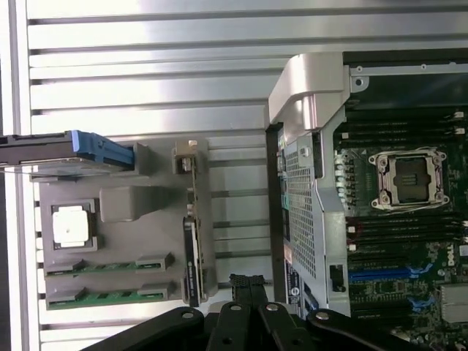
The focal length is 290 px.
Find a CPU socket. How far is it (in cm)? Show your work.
Position in the image: (410, 175)
Edge pixels: (378, 182), (441, 177)
Apparent span = sqrt((441 - 378)**2 + (182 - 177)**2) = 63 px
Physical span ~ 8.2 cm
Distance = focal length * physical span / apparent span = 290 * 8.2 / 63 = 37.7 cm
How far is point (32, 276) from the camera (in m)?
0.369
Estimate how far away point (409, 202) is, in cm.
36.1
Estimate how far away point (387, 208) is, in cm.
36.2
